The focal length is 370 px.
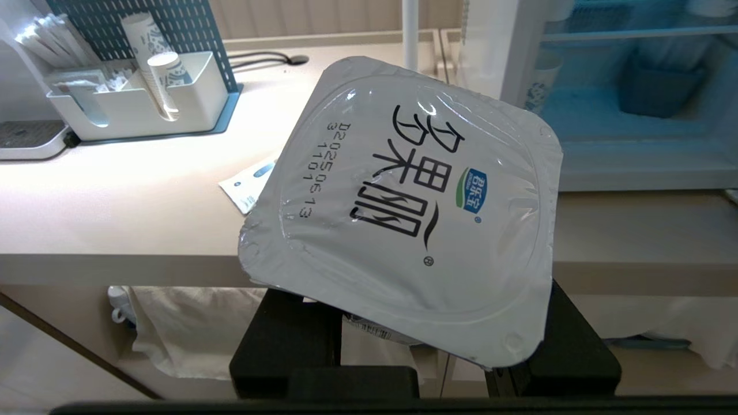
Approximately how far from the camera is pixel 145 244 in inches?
21.88

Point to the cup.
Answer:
(403,207)

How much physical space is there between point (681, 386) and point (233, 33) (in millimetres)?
1378

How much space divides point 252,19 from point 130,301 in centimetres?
76.7

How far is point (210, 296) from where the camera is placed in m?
0.869

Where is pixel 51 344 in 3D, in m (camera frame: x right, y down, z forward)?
(-0.683, 0.290, 0.805)

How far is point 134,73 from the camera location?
723mm

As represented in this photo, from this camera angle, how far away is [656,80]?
55.2 cm

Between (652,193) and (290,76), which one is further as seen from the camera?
(290,76)

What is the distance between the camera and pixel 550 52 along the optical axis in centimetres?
55.6

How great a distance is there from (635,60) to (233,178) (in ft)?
2.179

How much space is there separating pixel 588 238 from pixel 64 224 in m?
0.790

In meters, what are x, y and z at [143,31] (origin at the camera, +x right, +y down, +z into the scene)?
(-0.412, -0.323, 0.680)

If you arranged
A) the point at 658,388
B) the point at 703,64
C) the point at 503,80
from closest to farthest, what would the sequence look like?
the point at 503,80 < the point at 703,64 < the point at 658,388

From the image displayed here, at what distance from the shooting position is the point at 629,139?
0.557 m

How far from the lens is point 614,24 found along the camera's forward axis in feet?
1.818

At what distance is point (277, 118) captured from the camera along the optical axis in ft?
2.524
